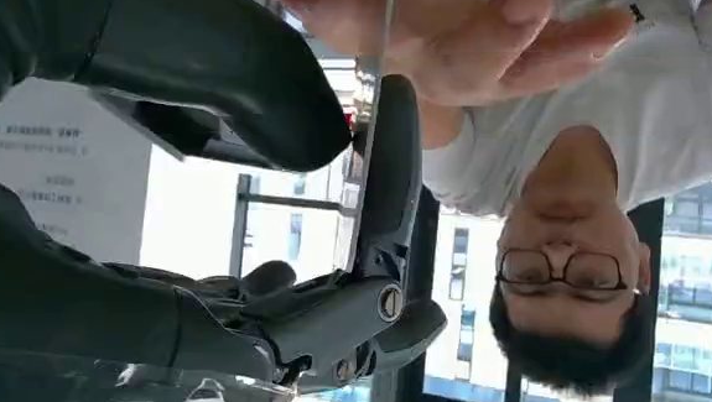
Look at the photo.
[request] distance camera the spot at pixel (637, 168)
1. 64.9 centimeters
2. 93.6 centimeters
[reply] 1. 64.9 centimeters
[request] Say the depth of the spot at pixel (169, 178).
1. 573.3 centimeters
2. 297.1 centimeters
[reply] 2. 297.1 centimeters
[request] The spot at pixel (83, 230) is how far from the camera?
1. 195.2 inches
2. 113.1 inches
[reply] 2. 113.1 inches
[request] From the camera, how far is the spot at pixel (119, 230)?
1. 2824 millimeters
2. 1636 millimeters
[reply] 1. 2824 millimeters
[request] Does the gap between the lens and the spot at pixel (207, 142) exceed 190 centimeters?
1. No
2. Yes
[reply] 1. No
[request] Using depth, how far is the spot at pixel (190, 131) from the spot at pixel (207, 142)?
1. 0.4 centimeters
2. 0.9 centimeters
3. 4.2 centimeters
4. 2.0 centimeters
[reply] 3. 4.2 centimeters
